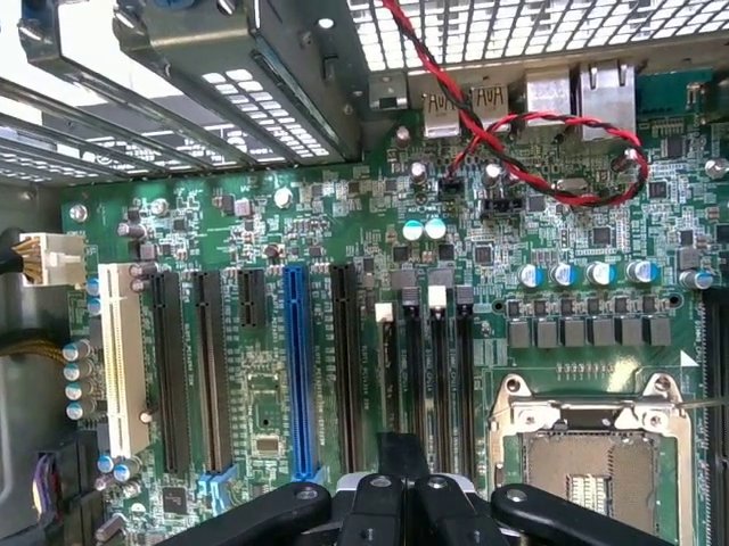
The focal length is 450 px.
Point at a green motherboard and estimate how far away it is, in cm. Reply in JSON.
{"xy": [335, 236], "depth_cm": 19.3}
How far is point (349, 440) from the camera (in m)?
0.19
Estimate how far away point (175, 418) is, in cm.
20.0
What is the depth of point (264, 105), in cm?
11.9
